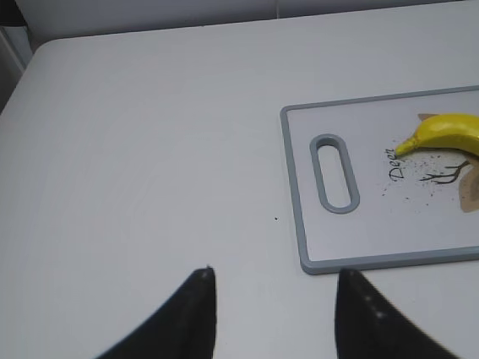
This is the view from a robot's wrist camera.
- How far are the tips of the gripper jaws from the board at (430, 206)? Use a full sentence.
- The distance separating the board from the fingertips is 30.2 centimetres.
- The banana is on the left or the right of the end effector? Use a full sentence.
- Horizontally, the banana is offset from the gripper to the right.
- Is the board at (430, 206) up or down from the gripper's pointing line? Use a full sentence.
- In the tool frame, pointing straight at the board at (430, 206) requires the gripper to move down.
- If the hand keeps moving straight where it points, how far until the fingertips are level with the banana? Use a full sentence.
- The along-axis distance from the fingertips to the banana works out to 28.9 centimetres.
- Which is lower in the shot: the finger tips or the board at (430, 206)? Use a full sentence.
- In the shot, the finger tips appear lower than the board at (430, 206).
